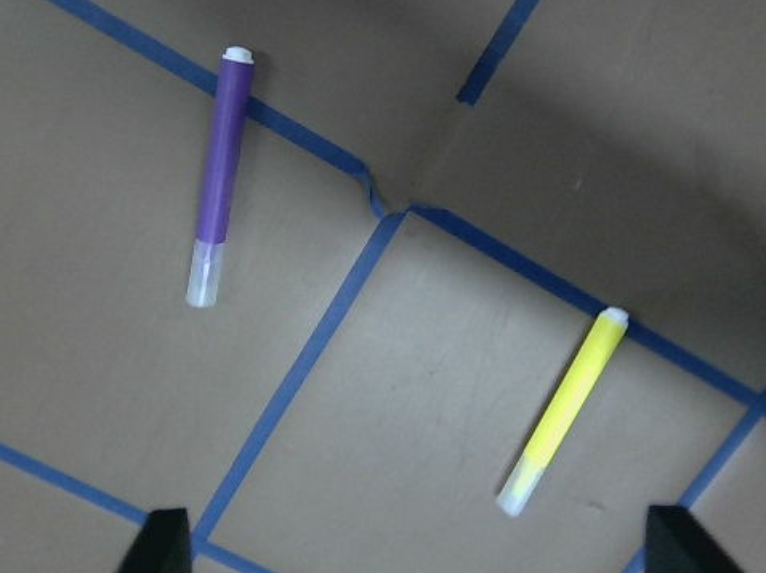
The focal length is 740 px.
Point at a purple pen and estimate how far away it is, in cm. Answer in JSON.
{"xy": [236, 66], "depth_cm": 34.7}
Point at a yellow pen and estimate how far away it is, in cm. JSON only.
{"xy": [606, 333], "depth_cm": 39.3}
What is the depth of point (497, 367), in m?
0.405
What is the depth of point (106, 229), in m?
0.376
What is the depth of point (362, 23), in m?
0.351
